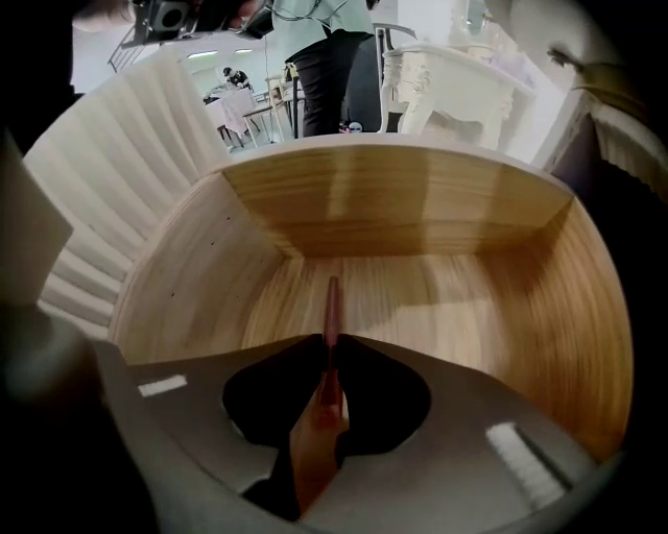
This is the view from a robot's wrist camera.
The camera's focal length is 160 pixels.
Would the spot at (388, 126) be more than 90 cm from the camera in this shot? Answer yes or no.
Yes.
